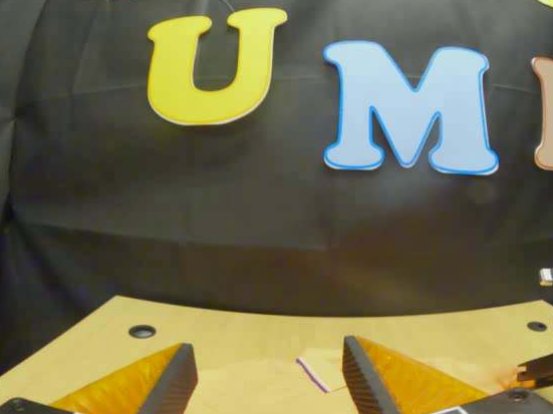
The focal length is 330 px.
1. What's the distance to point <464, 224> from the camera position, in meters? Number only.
0.647
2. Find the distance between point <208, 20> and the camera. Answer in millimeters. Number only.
689
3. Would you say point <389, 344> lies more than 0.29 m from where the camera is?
yes
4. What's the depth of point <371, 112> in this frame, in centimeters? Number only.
63.9
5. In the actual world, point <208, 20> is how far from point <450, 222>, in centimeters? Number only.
81.5
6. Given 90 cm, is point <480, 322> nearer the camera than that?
yes
